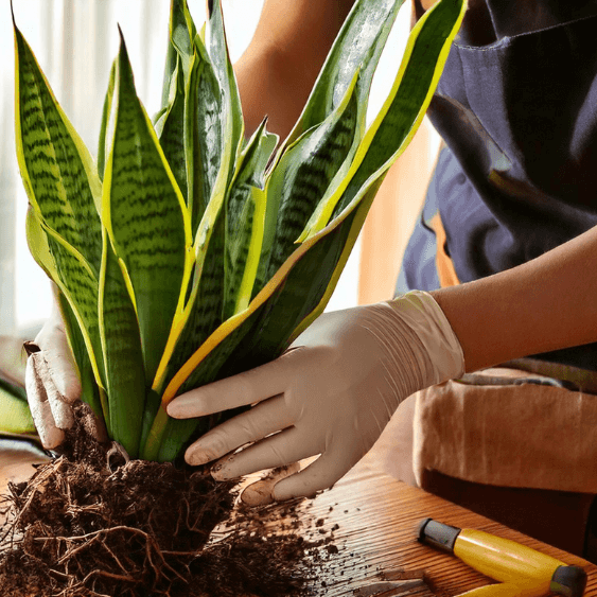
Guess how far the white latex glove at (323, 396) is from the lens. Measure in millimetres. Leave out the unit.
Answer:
802
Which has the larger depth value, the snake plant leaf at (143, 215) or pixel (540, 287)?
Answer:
pixel (540, 287)
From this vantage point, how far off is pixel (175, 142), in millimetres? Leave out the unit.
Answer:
781
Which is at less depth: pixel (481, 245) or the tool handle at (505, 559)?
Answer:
tool handle at (505, 559)
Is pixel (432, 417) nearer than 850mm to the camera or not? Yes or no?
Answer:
No
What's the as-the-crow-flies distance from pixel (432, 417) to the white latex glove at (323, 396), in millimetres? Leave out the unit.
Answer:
329
